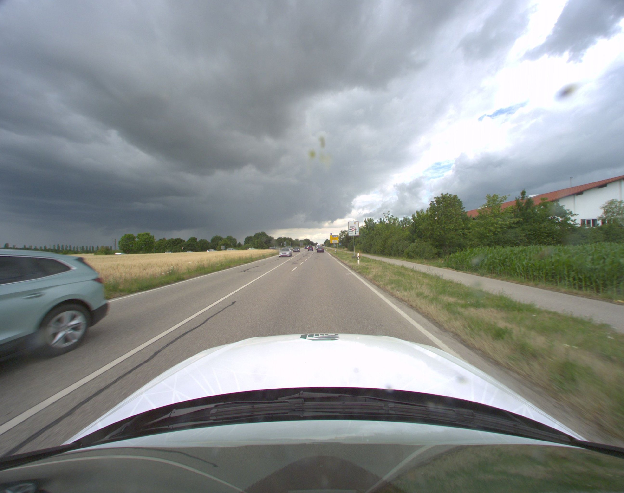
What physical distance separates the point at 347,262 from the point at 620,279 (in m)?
15.4

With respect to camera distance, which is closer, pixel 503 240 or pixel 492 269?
pixel 492 269

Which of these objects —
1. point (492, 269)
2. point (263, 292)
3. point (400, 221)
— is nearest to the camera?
point (263, 292)

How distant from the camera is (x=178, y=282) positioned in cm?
1192

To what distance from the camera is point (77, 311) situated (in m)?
3.77

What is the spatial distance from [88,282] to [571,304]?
10731mm

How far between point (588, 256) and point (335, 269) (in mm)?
11352

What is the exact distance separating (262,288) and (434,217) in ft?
69.2

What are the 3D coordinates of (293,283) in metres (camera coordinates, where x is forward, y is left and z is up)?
(9.75, 0.97, -1.58)

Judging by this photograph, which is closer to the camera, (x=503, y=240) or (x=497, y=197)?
(x=503, y=240)

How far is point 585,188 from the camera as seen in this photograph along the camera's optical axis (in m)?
30.4

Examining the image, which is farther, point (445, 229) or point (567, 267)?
point (445, 229)

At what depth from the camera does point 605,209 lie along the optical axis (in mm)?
27431

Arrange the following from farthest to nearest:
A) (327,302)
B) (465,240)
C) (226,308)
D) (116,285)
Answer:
(465,240) → (327,302) → (226,308) → (116,285)

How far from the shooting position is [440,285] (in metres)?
7.39

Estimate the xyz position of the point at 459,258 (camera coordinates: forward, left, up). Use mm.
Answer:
(16525, -10158, -954)

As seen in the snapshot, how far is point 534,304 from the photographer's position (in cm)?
543

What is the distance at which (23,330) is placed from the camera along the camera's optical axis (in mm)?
3014

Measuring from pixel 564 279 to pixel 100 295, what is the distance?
14706mm

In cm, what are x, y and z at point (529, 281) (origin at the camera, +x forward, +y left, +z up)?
(916, -836, -141)

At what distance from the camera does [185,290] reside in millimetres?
8977

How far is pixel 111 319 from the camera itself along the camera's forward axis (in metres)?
4.38

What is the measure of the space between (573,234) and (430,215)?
1368cm
